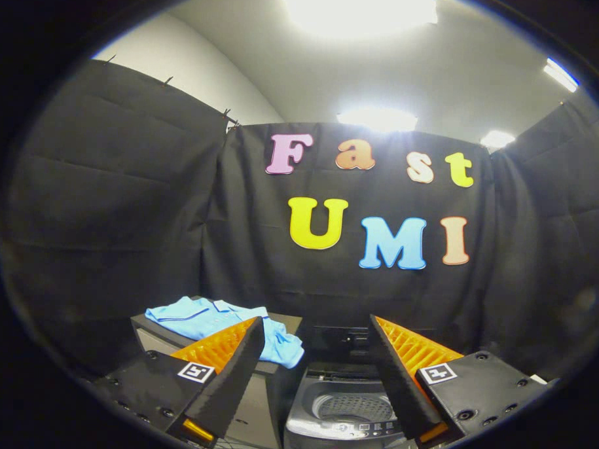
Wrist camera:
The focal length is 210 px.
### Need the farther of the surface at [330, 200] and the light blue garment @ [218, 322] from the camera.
the surface at [330, 200]

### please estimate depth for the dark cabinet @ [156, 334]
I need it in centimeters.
33.1 cm

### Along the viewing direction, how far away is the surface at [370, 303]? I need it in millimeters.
1003 mm

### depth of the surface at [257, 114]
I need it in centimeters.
182.4 cm

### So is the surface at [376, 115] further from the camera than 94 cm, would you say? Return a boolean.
true

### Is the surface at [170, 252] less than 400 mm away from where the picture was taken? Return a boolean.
false

